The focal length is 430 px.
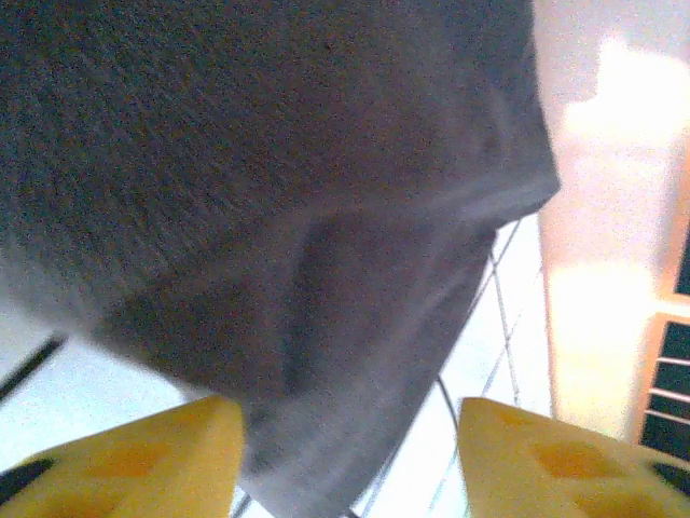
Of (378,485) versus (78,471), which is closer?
(78,471)

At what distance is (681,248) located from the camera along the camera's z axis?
1.204 feet

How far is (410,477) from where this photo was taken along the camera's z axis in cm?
27.9

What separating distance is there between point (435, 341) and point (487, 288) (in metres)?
0.176

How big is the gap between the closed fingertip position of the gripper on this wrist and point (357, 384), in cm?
3.5

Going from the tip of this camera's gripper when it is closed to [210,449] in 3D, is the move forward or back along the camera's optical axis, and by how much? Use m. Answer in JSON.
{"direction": "back", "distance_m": 0.021}

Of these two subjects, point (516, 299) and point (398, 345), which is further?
point (516, 299)

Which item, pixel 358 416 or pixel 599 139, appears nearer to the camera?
pixel 358 416

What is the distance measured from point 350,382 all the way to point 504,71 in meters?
0.125

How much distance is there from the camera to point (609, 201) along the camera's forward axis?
1.199ft

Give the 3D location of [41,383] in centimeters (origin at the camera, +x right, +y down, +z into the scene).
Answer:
(-7.2, 2.9, 10.1)

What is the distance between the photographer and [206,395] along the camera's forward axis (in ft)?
0.303

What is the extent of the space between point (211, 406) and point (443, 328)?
0.366 ft

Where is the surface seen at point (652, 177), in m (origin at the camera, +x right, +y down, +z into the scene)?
(0.245, -0.066, 0.334)

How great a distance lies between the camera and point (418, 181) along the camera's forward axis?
4.90 inches

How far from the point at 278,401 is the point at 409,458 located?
0.646ft

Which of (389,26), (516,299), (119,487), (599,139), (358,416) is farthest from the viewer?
(516,299)

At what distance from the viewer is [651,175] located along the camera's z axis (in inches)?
13.11

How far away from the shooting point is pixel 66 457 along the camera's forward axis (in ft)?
0.213

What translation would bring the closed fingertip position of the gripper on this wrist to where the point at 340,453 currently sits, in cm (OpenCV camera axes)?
(-0.2, 2.7, 4.2)

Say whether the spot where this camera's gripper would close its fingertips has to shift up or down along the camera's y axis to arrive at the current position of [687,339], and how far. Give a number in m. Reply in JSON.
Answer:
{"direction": "down", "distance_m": 0.046}

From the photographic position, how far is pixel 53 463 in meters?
0.063

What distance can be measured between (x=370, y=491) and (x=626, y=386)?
45.8 centimetres

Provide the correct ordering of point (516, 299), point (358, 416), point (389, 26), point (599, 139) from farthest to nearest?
point (516, 299) → point (599, 139) → point (358, 416) → point (389, 26)

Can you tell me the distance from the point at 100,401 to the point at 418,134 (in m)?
0.113

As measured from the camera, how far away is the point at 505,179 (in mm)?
171

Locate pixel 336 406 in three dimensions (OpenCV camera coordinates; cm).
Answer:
(-0.2, 4.2, 12.4)
